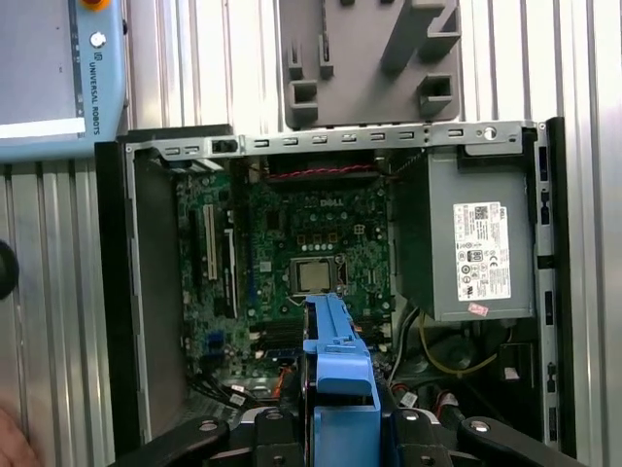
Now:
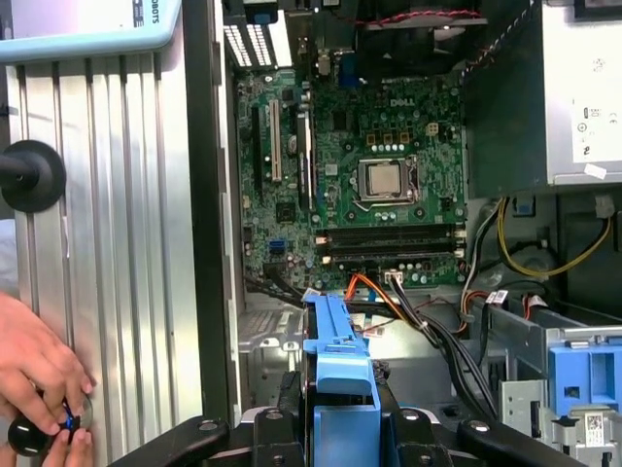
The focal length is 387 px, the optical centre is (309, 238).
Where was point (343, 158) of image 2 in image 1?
[276, 255]
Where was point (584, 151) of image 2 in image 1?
[468, 291]
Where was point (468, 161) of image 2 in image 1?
[396, 255]
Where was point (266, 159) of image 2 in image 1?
[203, 258]
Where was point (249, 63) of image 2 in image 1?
[185, 171]
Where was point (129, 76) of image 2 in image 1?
[77, 175]
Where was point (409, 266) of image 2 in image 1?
hidden
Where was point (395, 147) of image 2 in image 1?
[324, 246]
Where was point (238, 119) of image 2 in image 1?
[178, 218]
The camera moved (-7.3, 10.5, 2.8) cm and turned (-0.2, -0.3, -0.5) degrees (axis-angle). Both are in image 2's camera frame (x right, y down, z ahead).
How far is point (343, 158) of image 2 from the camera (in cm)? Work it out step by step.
Same point in image 1: (276, 255)
Lens distortion: small
With the camera's turn undone = (276, 255) rotated by (0.2, 0.3, 0.5) degrees = (278, 253)
Shift in y = 253 − 158 = 95 px
Pixels from centre = 253 − 238 = 15 px
Depth = (focal length × move down − pixels from centre × move ahead) / shift = (387 × 10.5 − 15 × 2.8) / 95 = (4063.5 − 42) / 95 = 4021.5 / 95 = 42.3 cm
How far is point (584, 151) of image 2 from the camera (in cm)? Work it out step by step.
Same point in image 1: (468, 291)
Lens distortion: small
With the camera's turn undone = (468, 291) rotated by (0.2, 0.3, 0.5) degrees = (470, 291)
Shift in y = 291 − 151 = 140 px
Pixels from centre = 291 − 238 = 53 px
Depth = (focal length × move down − pixels from centre × move ahead) / shift = (387 × 10.5 − 53 × 2.8) / 140 = (4063.5 − 148.4) / 140 = 3915.1 / 140 = 28.0 cm
